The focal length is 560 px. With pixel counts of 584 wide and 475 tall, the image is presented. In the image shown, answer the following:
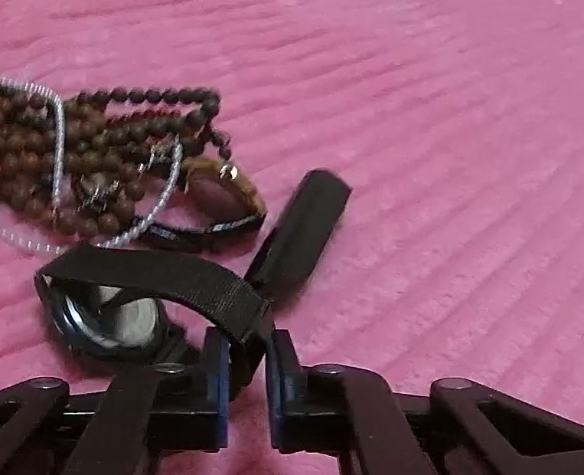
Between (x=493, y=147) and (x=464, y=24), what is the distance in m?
0.192

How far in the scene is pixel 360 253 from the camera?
238 millimetres

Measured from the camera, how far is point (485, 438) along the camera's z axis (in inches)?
2.89

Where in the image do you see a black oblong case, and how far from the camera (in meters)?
[309, 228], 0.220 meters

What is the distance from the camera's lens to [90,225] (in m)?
0.198

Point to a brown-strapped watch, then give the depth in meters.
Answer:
(225, 198), 0.226 meters

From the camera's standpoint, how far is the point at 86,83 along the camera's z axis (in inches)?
10.54

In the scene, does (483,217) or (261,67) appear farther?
(261,67)

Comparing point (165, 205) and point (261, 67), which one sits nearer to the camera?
point (165, 205)

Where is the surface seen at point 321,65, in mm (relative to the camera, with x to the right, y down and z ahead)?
(19, -105, 340)

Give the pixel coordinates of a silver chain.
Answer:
(60,145)

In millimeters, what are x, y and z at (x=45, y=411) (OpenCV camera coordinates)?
(-36, 27, 77)

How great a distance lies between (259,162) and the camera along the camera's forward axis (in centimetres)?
26.0

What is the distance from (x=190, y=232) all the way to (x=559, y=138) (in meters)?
0.280

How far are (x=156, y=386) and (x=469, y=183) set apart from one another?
24.1cm

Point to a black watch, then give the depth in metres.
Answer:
[125,320], 0.148 metres

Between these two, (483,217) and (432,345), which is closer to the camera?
(432,345)

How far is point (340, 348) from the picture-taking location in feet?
0.663

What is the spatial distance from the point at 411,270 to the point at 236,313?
0.422 feet

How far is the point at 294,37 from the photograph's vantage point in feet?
1.174

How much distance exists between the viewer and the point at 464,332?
0.732ft
